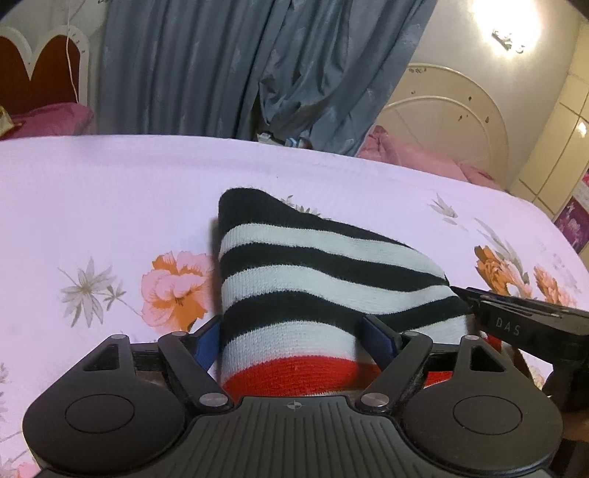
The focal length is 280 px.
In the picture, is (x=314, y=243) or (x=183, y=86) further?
(x=183, y=86)

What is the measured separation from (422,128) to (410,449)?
1791 millimetres

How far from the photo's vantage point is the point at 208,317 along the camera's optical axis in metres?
0.153

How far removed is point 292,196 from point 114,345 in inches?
7.80

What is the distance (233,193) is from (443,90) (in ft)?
5.684

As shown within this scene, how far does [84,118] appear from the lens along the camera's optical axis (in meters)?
0.885

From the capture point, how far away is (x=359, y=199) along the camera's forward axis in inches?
11.02

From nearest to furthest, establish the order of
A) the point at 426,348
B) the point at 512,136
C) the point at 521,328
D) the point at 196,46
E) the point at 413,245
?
the point at 426,348
the point at 521,328
the point at 413,245
the point at 196,46
the point at 512,136

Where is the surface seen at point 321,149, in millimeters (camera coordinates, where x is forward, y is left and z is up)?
(1240, -124, 498)

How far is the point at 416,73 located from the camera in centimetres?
118.0

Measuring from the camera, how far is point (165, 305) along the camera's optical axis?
5.71 inches

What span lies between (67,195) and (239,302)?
0.598 ft

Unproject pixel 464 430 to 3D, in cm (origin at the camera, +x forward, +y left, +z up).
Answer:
(4.3, -3.8, -3.9)

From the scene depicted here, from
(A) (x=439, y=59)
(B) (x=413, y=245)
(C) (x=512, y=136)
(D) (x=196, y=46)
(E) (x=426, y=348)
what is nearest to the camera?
(E) (x=426, y=348)

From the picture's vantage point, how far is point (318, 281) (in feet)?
0.438

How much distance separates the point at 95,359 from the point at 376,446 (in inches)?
3.44

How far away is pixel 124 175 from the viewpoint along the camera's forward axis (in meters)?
0.201

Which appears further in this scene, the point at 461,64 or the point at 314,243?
the point at 461,64

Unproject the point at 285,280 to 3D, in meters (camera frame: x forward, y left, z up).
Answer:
(0.125, 0.004, -0.012)

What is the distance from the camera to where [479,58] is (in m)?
1.115

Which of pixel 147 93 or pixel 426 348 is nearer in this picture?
pixel 426 348

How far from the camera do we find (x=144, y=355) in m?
0.084

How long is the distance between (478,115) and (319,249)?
2.031m
